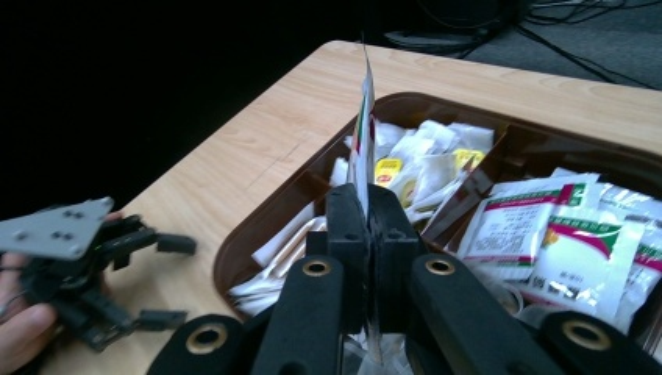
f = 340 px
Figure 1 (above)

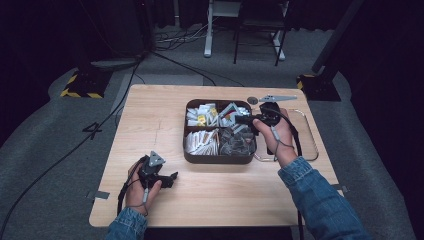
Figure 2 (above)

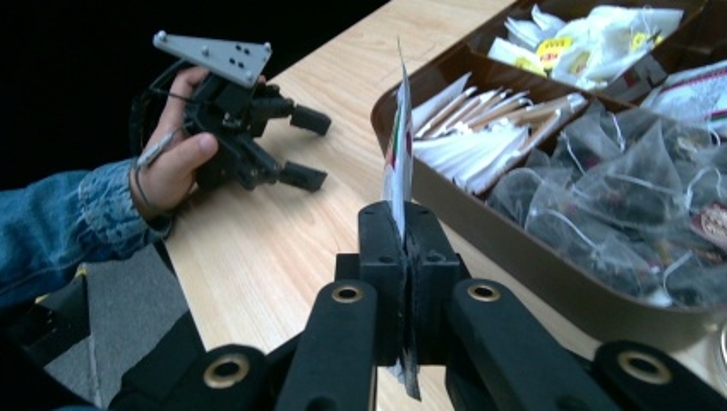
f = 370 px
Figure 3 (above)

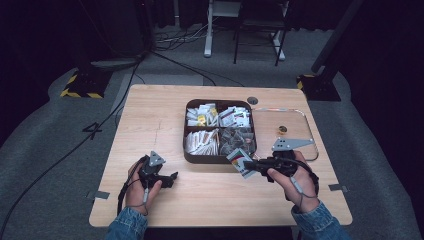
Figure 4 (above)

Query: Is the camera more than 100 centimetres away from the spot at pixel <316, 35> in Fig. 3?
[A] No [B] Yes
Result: A
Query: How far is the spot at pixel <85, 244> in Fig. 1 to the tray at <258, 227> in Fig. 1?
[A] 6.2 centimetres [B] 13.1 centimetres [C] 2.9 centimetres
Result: B
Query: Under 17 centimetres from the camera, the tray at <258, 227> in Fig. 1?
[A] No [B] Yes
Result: A
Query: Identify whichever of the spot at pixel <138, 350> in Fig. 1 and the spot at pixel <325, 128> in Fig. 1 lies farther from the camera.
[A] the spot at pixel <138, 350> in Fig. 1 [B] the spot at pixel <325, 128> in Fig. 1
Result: B
